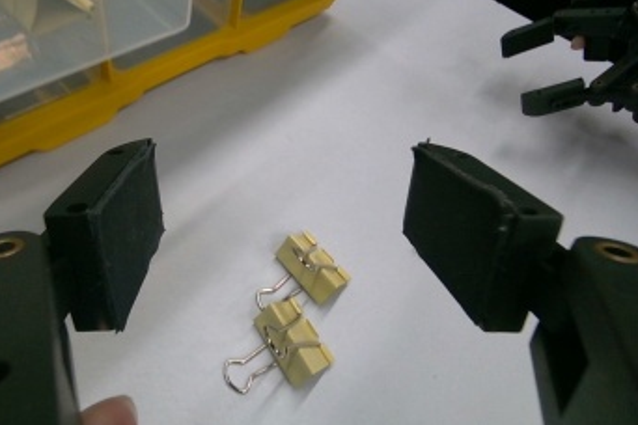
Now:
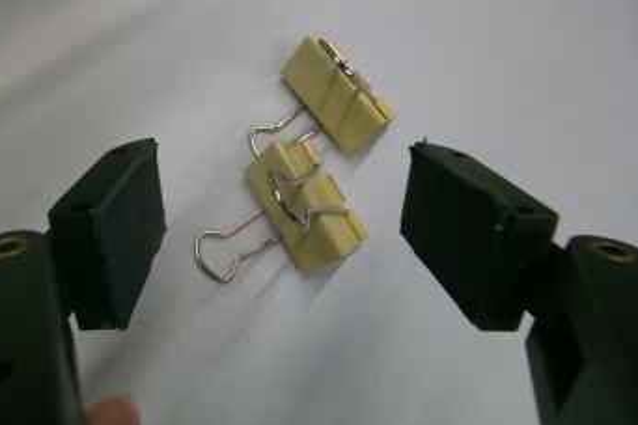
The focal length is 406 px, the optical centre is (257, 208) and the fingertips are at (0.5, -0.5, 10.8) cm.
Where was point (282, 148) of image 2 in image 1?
[275, 307]
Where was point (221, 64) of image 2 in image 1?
[238, 250]
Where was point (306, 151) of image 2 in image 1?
[292, 305]
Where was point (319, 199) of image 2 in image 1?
[300, 338]
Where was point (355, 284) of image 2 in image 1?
[328, 394]
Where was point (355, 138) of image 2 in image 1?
[324, 294]
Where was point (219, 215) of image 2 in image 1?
[239, 349]
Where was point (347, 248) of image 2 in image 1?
[319, 369]
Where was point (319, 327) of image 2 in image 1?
[305, 424]
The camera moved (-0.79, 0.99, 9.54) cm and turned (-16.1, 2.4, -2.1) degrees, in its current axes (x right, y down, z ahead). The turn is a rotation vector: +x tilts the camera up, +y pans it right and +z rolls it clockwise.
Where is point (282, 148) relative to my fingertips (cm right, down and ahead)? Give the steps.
In image 1: (275, 307)
Lens distortion: small
With the camera's turn undone = (275, 307) rotated by (16.1, -2.4, 2.1) degrees = (256, 191)
Shift in y = 191 - 148 = 43 px
Pixels from centre = 191 - 208 = -17 px
Depth = (focal length × move down - pixels from centre × move ahead) / shift = (406 × 0.99 - (-17) × 9.54) / 43 = (401.94 - (-162.18)) / 43 = 564.12 / 43 = 13.1 cm
Right of the camera = (x - centre x) × depth / focal length = (282 - 257) × 13.1 / 406 = 0.8 cm
Down from the camera = (y - centre y) × depth / focal length = (148 - 208) × 13.1 / 406 = -1.9 cm
From the fingertips = (right, down, depth) - fingertips = (0.8, -1.9, 13.1) - (0.5, -0.5, 10.8) = (0.3, -1.4, 2.3) cm
Between the fingers? no
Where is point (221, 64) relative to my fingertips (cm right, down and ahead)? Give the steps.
In image 1: (238, 250)
Lens distortion: small
With the camera's turn undone = (238, 250) rotated by (16.1, -2.4, 2.1) degrees = (221, 134)
Shift in y = 134 - 64 = 70 px
Pixels from centre = 134 - 208 = -74 px
Depth = (focal length × move down - pixels from centre × move ahead) / shift = (406 × 0.99 - (-74) × 9.54) / 70 = (401.94 - (-705.96)) / 70 = 1107.9 / 70 = 15.8 cm
Right of the camera = (x - centre x) × depth / focal length = (221 - 257) × 15.8 / 406 = -1.4 cm
Down from the camera = (y - centre y) × depth / focal length = (64 - 208) × 15.8 / 406 = -5.6 cm
From the fingertips = (right, down, depth) - fingertips = (-1.4, -5.6, 15.8) - (0.5, -0.5, 10.8) = (-1.9, -5.1, 5.0) cm
Between the fingers? no
